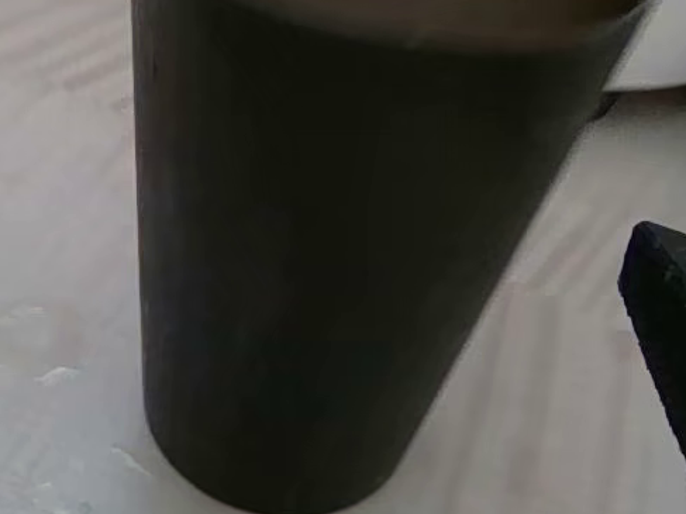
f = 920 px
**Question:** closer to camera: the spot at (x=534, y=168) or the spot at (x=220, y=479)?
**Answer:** The spot at (x=534, y=168).

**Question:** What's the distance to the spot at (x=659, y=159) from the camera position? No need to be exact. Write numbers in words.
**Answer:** Thirty-four centimetres.

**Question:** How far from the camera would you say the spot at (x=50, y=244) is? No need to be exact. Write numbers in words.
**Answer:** Twenty-five centimetres.

